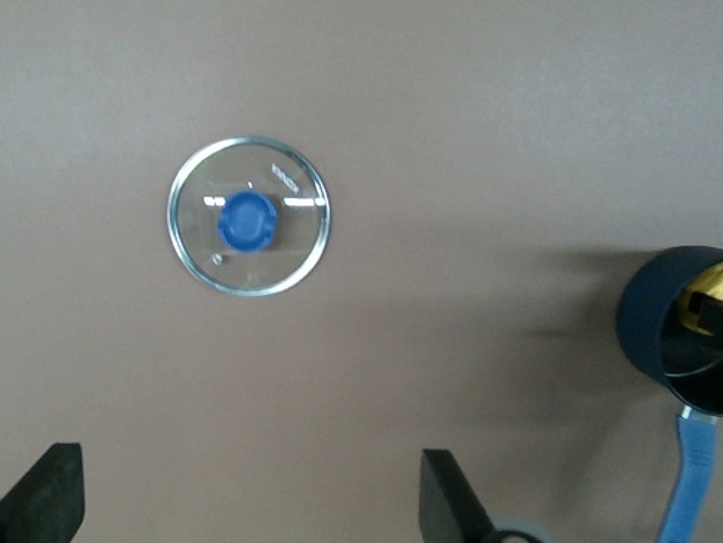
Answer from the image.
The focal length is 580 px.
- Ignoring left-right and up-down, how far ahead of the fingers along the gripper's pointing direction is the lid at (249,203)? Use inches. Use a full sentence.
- The lid at (249,203) lies ahead of the gripper tips, along the gripper axis, by 15.4 inches.
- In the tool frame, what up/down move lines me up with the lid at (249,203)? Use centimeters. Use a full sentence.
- For the arm to point straight at the lid at (249,203), its up/down shift in the gripper frame is 8.7 centimeters up.
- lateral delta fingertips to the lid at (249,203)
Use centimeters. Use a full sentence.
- The lateral offset of the lid at (249,203) from the gripper fingertips is 2.8 centimeters left.
